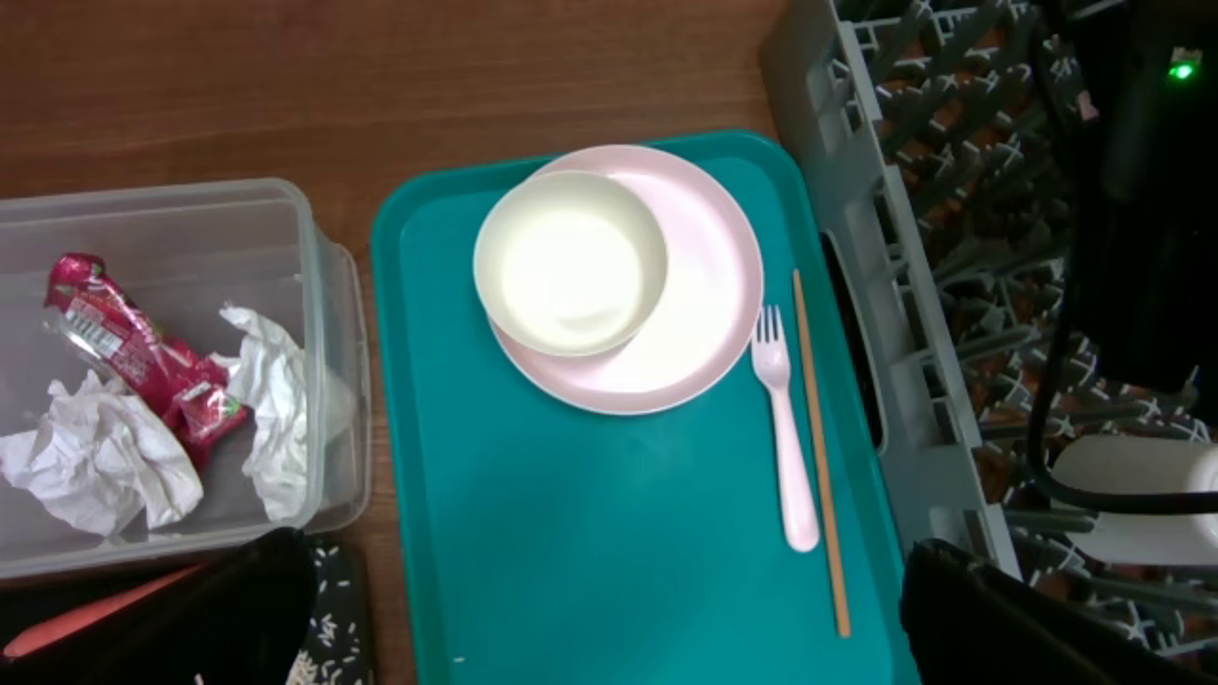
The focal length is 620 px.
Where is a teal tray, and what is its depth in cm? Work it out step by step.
Position in the image: (606, 571)
Endpoints: (392, 456), (859, 401)
Apparent span = √((859 - 392)² + (456 - 401)²) = 470 px
Physical span ≈ 30.2 cm
Depth = focal length · physical span / apparent span = 620 · 30.2 / 470 = 39.8 cm
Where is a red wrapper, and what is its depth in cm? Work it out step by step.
Position in the image: (179, 381)
Endpoints: (57, 261), (224, 433)
Apparent span = √((224 - 57)² + (433 - 261)²) = 240 px
Physical span ≈ 12.9 cm
Depth = focal length · physical span / apparent span = 620 · 12.9 / 240 = 33.3 cm
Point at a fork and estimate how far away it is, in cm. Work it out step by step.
Position in the image: (771, 360)
Endpoints: (761, 311), (806, 550)
Apparent span = √((806 - 761)² + (550 - 311)²) = 243 px
Physical span ≈ 15.8 cm
Depth = focal length · physical span / apparent span = 620 · 15.8 / 243 = 40.3 cm
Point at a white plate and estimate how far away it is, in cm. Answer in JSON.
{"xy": [644, 377], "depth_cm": 41.0}
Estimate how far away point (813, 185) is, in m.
0.428
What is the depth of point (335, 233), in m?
0.428
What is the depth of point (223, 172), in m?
0.433
